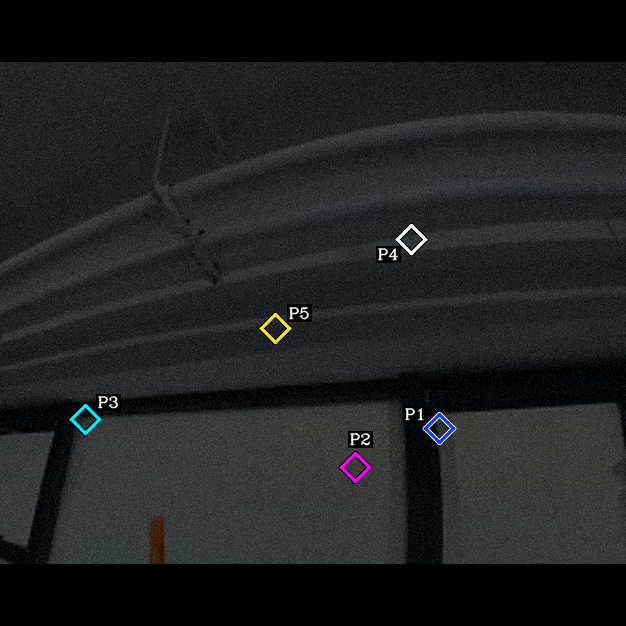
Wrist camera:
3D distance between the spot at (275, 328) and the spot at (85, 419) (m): 1.14
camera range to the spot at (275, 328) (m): 1.24
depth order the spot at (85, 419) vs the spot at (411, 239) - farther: spot at (85, 419)
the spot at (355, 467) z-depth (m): 1.23
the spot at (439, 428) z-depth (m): 1.25
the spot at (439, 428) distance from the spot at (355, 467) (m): 0.32
